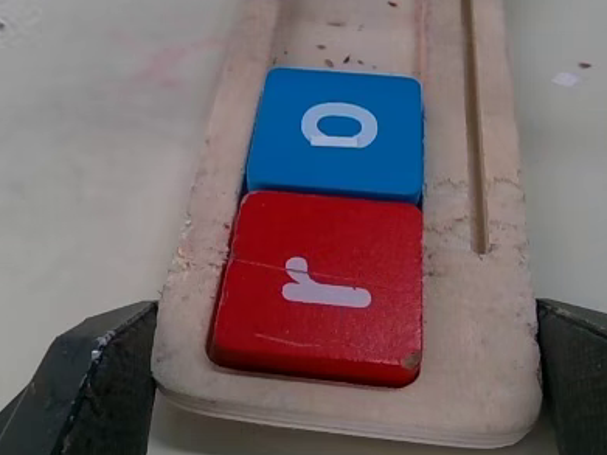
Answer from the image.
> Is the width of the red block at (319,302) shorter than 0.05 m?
Yes
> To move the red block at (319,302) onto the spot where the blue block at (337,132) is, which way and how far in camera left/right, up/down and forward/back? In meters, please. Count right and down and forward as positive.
(0.004, -0.029, 0.017)
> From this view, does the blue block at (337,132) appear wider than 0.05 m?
No
